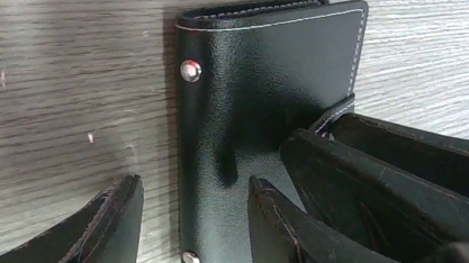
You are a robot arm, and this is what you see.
**How far do I need to slide sideways to line up with the black card holder at [264, 64] in inches?**
right 0.9 inches

